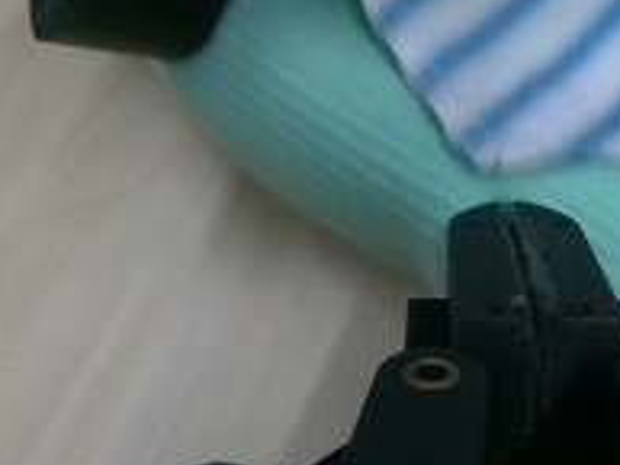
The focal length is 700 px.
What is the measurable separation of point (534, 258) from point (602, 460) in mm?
25

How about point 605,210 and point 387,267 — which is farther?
point 387,267

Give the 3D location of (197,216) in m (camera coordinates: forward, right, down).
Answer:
(0.155, -0.023, -0.003)

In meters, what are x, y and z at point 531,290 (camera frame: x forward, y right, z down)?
(0.078, 0.026, 0.007)

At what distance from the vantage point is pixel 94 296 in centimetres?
15.2

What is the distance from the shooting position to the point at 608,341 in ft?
0.23

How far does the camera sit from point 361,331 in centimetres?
13.9

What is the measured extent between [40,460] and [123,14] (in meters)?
0.08

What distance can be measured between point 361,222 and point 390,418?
4.9 cm

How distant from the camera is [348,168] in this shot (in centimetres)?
10.3

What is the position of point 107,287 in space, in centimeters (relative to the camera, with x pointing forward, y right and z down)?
(15.2, -4.0, 1.1)

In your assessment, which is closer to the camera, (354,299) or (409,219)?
(409,219)

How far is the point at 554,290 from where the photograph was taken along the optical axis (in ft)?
0.25

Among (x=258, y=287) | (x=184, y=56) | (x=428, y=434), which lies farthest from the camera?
(x=258, y=287)

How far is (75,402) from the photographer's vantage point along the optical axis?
144 mm

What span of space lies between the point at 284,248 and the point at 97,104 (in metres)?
0.06

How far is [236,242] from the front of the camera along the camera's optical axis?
0.15m

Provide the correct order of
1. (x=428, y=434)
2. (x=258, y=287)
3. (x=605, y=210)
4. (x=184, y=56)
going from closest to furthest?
(x=428, y=434) < (x=605, y=210) < (x=184, y=56) < (x=258, y=287)

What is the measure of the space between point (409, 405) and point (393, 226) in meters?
0.04

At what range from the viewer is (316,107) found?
0.384 feet

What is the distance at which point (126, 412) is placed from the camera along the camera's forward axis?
5.57 inches

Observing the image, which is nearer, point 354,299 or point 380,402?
point 380,402

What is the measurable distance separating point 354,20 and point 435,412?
0.253 feet
